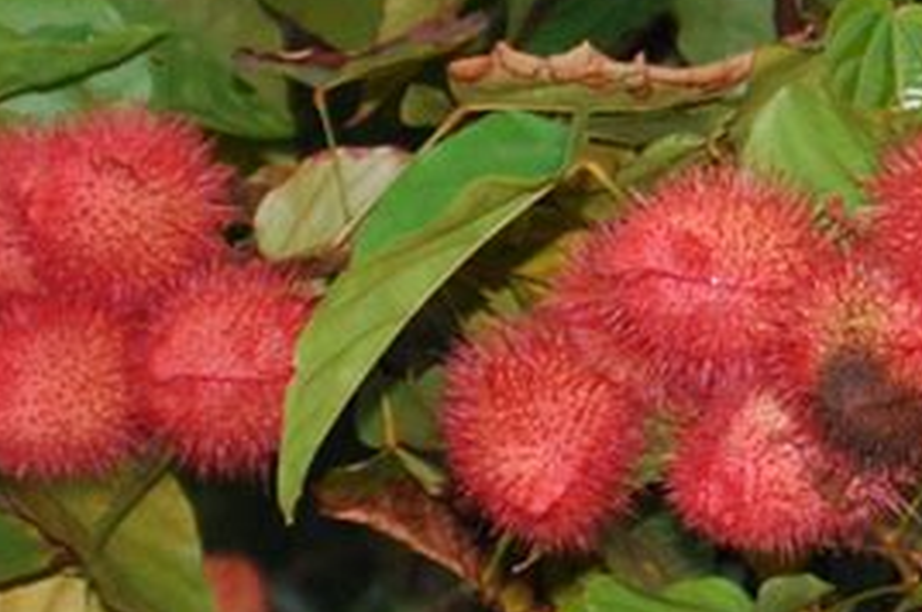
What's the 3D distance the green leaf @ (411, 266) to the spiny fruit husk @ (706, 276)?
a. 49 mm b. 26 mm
a.
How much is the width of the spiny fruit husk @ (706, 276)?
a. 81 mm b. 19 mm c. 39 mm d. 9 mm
c.
